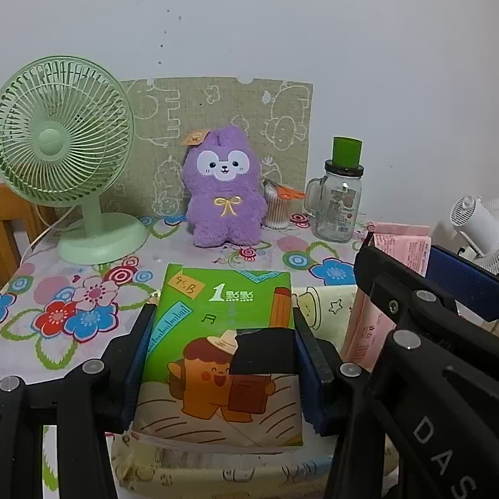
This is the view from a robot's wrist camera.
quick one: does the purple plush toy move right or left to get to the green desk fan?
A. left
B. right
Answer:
A. left
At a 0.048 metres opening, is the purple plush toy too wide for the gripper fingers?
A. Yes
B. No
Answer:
A. Yes
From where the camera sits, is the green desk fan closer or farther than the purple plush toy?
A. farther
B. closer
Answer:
B. closer
